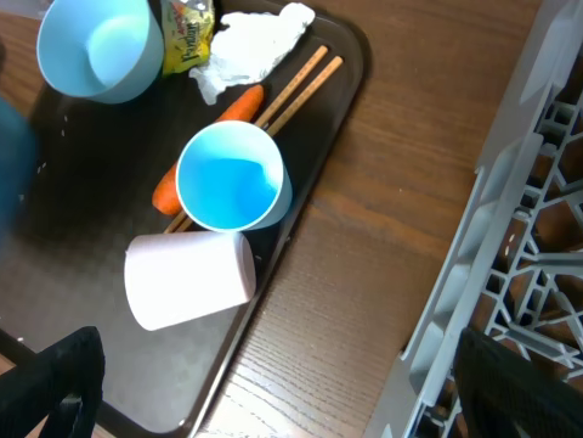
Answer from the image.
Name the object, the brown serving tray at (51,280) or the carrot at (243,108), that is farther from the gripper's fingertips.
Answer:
the brown serving tray
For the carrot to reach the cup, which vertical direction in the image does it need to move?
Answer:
up
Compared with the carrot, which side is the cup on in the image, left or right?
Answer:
left
